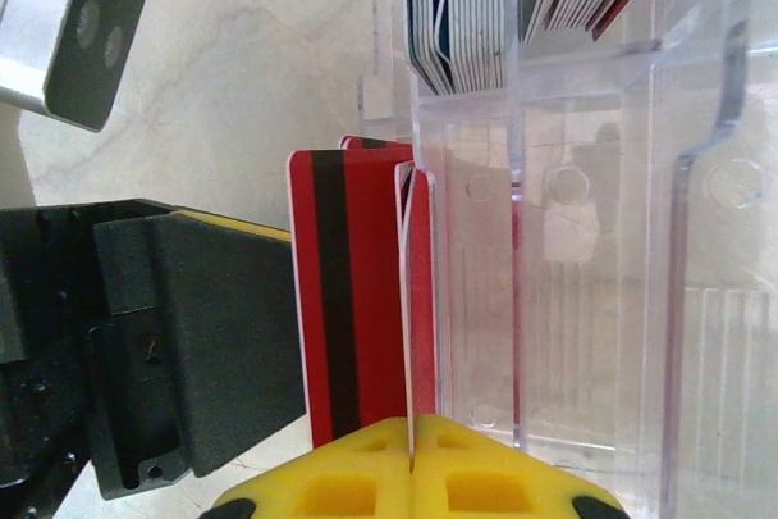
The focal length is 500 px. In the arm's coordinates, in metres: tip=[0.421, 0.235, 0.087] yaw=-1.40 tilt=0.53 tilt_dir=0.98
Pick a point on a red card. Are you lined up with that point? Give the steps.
Red card: pixel (378, 317)
Going straight down, the gripper lands at: (497, 345)
Offset right in the picture ≈ -0.007 m
Offset up in the picture ≈ 0.023 m
Picture right, in the arm's axes = (cos(yaw), sin(yaw)) = (cos(-1.40), sin(-1.40)) = (0.170, -0.985)
Picture up, in the arm's axes = (-sin(yaw), cos(yaw)) = (0.985, 0.170)
Move = offset right × picture right + offset up × picture up = -0.007 × (0.170, -0.985) + 0.023 × (0.985, 0.170) = (0.021, 0.011) m
Goal = tip + move = (0.421, 0.235) + (0.021, 0.011) = (0.442, 0.246) m
Length of the move = √(0.021² + 0.011²) = 0.024 m
Lined up (within 0.02 m)? 0.024 ≥ 0.02, so no
